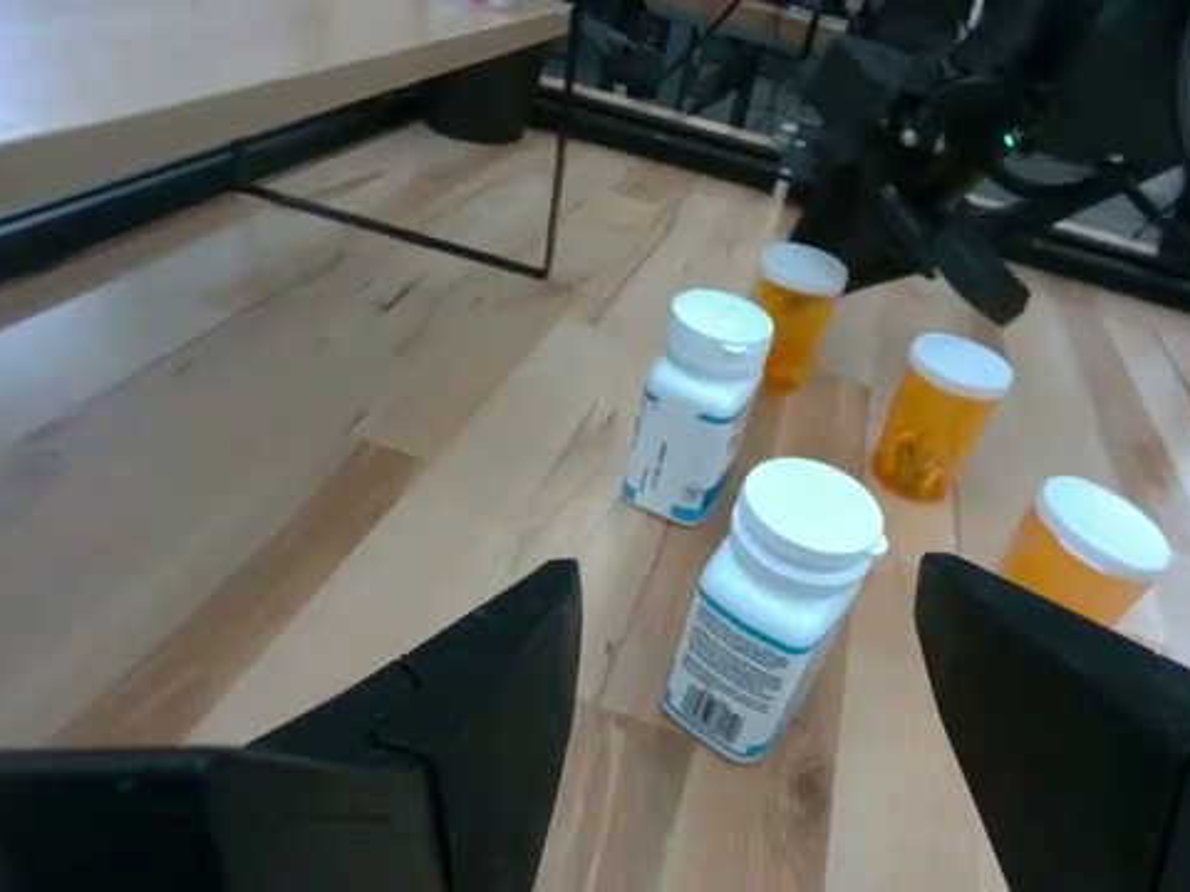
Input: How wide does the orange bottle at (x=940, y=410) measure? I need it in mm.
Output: Maybe 41 millimeters.
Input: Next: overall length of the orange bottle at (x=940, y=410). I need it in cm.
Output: It's about 7.6 centimeters long.
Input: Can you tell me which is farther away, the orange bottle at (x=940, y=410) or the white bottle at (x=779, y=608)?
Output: The farther one is the orange bottle.
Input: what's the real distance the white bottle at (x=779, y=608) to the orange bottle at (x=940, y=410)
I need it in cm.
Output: Looks like 17.2 centimeters.
